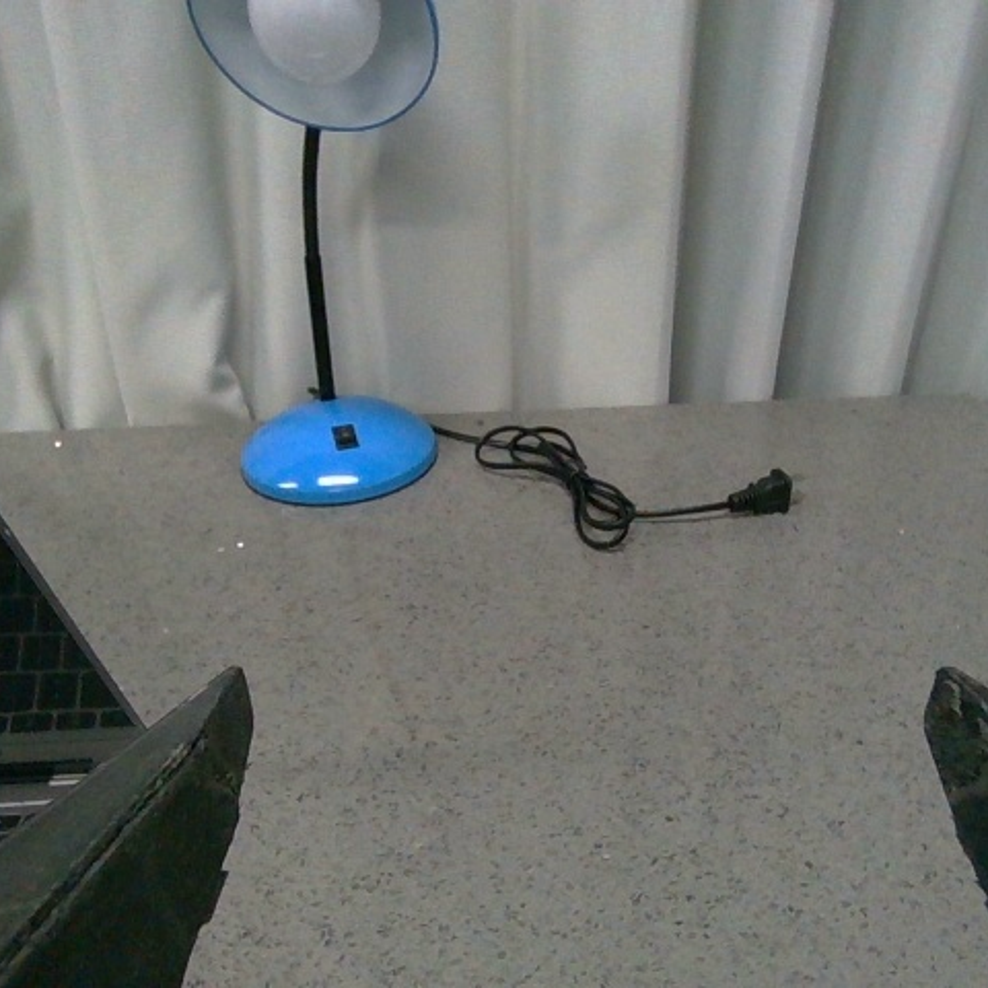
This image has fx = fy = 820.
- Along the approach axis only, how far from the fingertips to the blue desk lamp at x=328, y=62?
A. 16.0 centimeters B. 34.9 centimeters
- B
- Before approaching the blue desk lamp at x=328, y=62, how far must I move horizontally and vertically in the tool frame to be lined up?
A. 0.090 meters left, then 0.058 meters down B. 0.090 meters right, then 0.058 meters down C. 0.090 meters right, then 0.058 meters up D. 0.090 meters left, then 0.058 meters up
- D
